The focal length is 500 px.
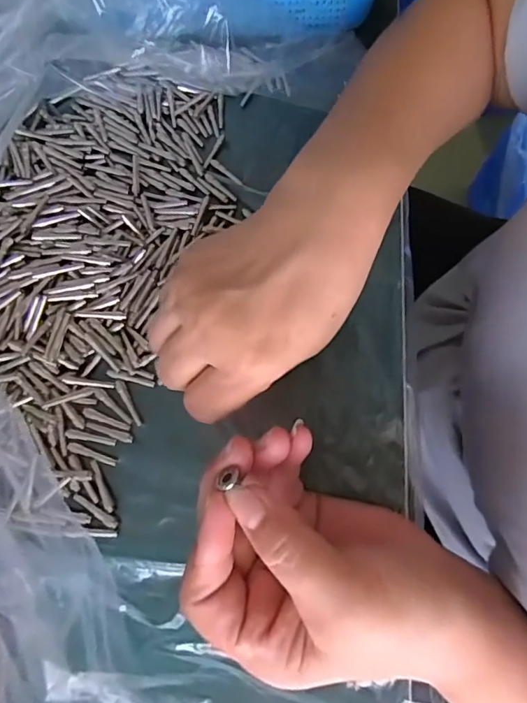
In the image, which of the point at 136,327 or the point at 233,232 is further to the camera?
the point at 136,327

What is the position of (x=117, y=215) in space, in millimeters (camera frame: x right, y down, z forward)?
(-97, -92, 323)

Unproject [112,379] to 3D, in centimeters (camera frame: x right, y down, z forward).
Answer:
(-9.0, 1.4, 30.6)

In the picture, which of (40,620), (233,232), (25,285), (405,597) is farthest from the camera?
(25,285)

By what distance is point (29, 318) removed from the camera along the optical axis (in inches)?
11.70

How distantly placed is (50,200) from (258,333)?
19.1 cm

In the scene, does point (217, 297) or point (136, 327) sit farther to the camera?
point (136, 327)

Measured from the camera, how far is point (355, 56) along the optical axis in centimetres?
32.4

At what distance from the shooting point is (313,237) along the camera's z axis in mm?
222

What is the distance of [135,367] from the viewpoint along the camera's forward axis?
0.303 metres

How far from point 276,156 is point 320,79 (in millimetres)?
69

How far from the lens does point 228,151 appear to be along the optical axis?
33.7 centimetres

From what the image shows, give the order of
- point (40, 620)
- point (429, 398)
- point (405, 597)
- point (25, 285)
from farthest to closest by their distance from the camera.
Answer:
point (429, 398)
point (25, 285)
point (40, 620)
point (405, 597)

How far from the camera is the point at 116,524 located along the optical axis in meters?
0.291

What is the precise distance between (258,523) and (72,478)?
125 millimetres

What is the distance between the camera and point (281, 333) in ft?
0.734

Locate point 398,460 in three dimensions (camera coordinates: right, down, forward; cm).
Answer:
(7.5, 5.8, 29.1)

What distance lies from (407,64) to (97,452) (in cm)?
29.8

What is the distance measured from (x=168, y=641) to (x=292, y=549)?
0.103m

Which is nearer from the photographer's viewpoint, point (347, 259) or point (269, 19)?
point (347, 259)

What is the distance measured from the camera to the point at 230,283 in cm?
22.5

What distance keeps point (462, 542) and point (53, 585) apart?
280mm

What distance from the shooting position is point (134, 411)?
0.995ft
